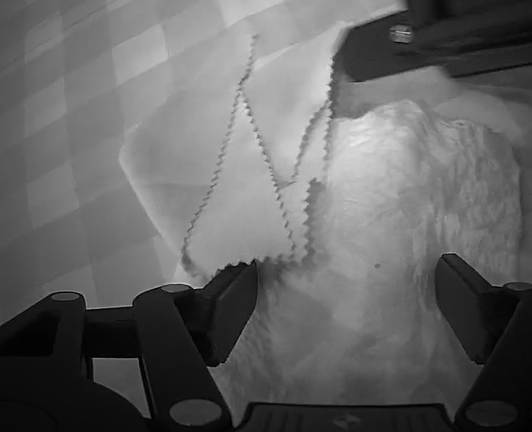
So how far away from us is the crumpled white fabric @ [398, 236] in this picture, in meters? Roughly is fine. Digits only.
0.15
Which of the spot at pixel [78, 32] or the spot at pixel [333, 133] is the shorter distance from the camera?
spot at pixel [333, 133]
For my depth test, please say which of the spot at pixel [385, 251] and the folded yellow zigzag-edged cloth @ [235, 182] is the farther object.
folded yellow zigzag-edged cloth @ [235, 182]
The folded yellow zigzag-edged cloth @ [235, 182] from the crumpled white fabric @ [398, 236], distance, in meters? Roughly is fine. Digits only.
0.06
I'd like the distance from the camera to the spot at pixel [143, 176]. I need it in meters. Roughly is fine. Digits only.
0.20
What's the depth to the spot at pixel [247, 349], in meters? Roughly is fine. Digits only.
0.15
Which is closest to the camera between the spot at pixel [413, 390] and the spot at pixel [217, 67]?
spot at pixel [413, 390]
